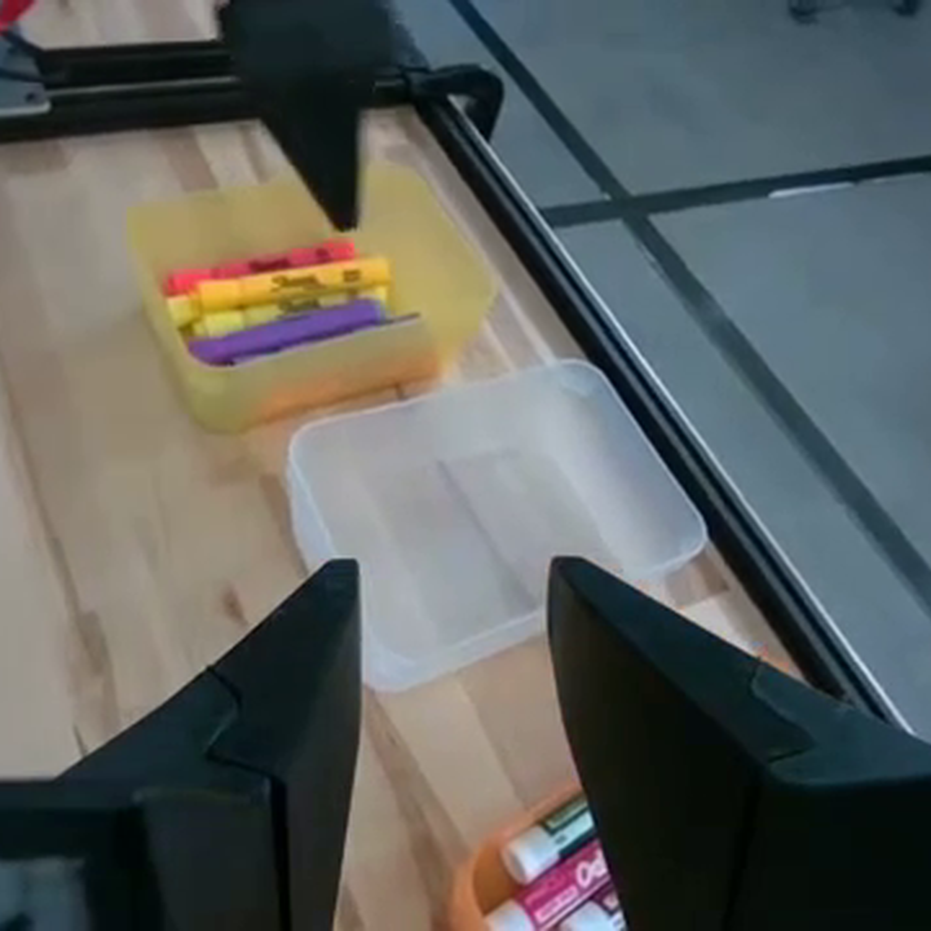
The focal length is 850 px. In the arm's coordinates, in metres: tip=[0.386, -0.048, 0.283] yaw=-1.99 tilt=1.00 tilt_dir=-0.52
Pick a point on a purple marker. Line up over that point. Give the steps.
Purple marker: pixel (301, 327)
Where the gripper would land: (307, 923)
Offset right in the picture ~ -0.024 m
Offset up in the picture ~ 0.300 m
Picture right, in the arm's axes = (cos(yaw), sin(yaw)) = (cos(-1.99), sin(-1.99)) = (-0.407, -0.913)
Picture up, in the arm's axes = (-sin(yaw), cos(yaw)) = (0.913, -0.407)
Move = offset right * picture right + offset up * picture up = -0.024 * (-0.407, -0.913) + 0.300 * (0.913, -0.407) = (0.284, -0.100) m
New position = tip + move = (0.386, -0.048) + (0.284, -0.100) = (0.670, -0.148) m
Distance to move = sqrt(0.284**2 + (-0.100)**2) = 0.301 m
Lined up before moving (within 0.02 m)? 0.301 >= 0.02, so no
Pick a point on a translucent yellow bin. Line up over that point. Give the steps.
Translucent yellow bin: pixel (197, 231)
Where the gripper would land: (307, 923)
Offset right in the picture ~ -0.091 m
Offset up in the picture ~ 0.356 m
Picture right, in the arm's axes = (cos(yaw), sin(yaw)) = (cos(-1.99), sin(-1.99)) = (-0.407, -0.913)
Picture up, in the arm's axes = (-sin(yaw), cos(yaw)) = (0.913, -0.407)
Move = offset right * picture right + offset up * picture up = -0.091 * (-0.407, -0.913) + 0.356 * (0.913, -0.407) = (0.362, -0.062) m
New position = tip + move = (0.386, -0.048) + (0.362, -0.062) = (0.748, -0.110) m
Distance to move = sqrt(0.362**2 + (-0.062)**2) = 0.367 m
Lined up before moving (within 0.02 m)? 0.367 >= 0.02, so no
